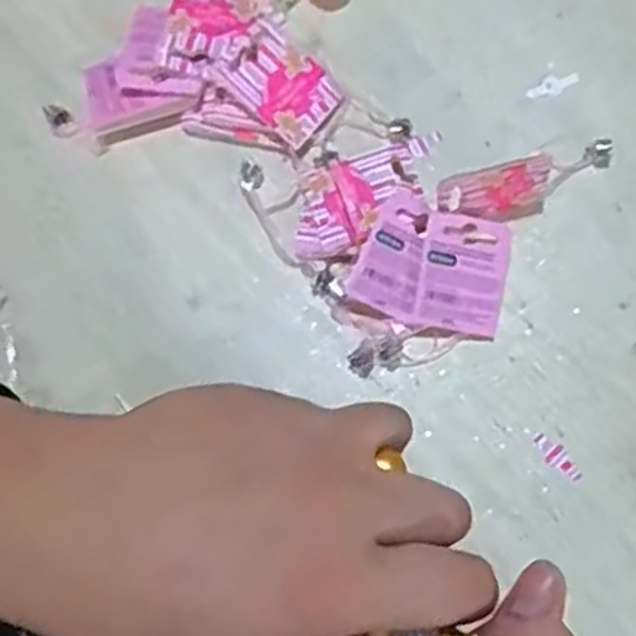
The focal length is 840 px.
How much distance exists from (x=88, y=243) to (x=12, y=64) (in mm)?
120

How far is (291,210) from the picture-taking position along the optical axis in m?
0.47

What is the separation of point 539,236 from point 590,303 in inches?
1.78

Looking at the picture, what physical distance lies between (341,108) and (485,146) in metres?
0.08

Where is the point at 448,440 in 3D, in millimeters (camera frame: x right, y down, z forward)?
(69, 64, 428)

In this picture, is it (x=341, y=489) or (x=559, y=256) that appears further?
(x=559, y=256)

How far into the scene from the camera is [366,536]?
0.24 meters

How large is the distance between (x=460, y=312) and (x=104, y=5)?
27.4 centimetres

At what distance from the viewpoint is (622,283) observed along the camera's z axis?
17.16 inches

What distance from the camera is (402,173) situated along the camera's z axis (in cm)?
45.7

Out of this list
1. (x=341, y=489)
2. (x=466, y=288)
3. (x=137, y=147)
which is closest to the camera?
(x=341, y=489)

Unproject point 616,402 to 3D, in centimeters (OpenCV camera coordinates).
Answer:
(15.7, 4.4, 42.3)

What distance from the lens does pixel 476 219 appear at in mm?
443

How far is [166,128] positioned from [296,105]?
0.07m

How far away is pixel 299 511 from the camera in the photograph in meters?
0.24

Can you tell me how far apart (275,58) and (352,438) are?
27.2 centimetres

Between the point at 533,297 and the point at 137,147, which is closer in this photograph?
the point at 533,297

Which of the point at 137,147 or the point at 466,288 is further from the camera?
the point at 137,147

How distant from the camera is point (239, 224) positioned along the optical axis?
1.547 ft

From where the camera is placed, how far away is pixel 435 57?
48.2 centimetres

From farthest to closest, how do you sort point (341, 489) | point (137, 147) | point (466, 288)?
point (137, 147) > point (466, 288) > point (341, 489)

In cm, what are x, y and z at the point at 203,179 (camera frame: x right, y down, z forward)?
(-6.0, -7.4, 48.2)

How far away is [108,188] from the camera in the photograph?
0.49m
